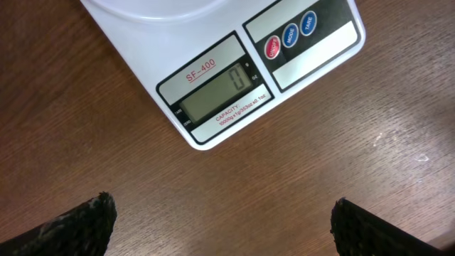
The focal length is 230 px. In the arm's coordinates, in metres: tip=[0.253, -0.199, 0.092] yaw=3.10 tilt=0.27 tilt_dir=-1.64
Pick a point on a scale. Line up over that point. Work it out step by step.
Scale: at (222, 56)
Going straight down, the gripper lands at: (225, 146)
Gap right in the image ~ -0.003 m
Gap up in the image ~ 0.070 m
Image right, in the arm's axes = (cos(yaw), sin(yaw)) = (cos(3.10), sin(3.10)) = (-0.999, 0.042)
Image up, in the arm's axes = (-sin(yaw), cos(yaw)) = (-0.042, -0.999)
Move = gap right * image right + gap up * image up = -0.003 * (-0.999, 0.042) + 0.070 * (-0.042, -0.999) = (0.000, -0.070) m
Target = tip + move = (0.253, -0.199) + (0.000, -0.070) = (0.253, -0.269) m
Distance to move = sqrt(0.000**2 + (-0.070)**2) = 0.070 m
Lined up to begin with (within 0.02 m)? 0.070 >= 0.02, so no
